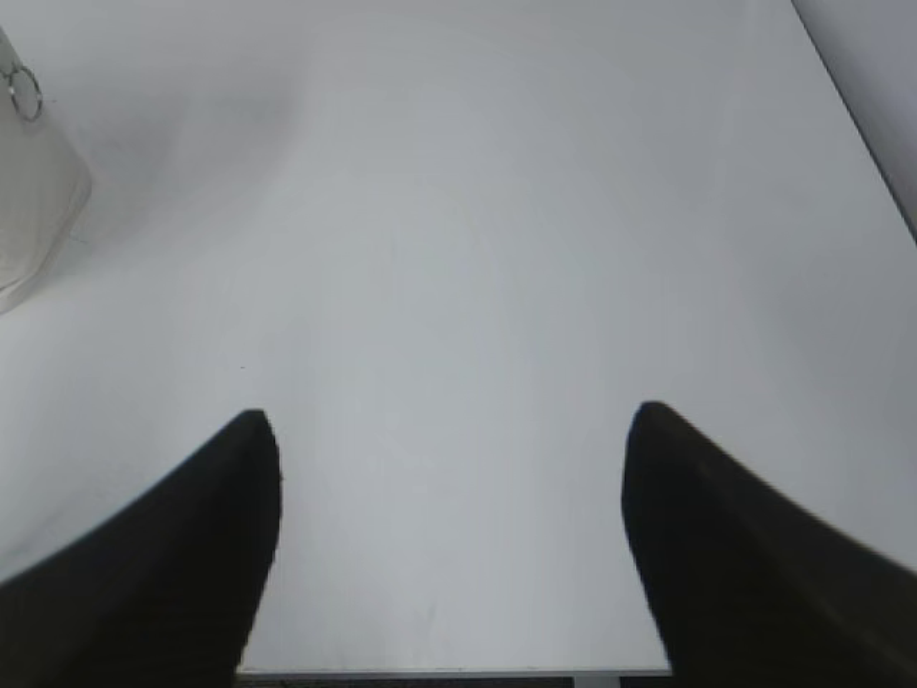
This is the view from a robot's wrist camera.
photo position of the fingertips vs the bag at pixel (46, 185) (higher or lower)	Lower.
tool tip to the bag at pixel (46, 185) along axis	26.6 cm.
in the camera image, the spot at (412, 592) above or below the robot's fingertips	Below.
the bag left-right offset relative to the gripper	20.5 cm left.
